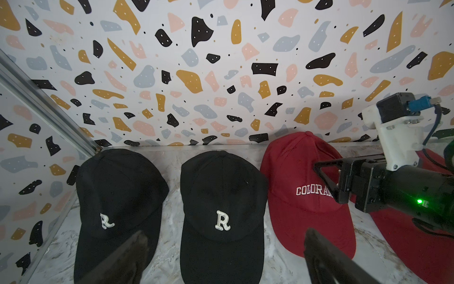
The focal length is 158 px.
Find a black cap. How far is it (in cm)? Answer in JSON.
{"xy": [221, 191], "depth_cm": 28.4}
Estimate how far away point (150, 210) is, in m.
0.345
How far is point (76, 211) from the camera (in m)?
0.379
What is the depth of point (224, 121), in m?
0.426
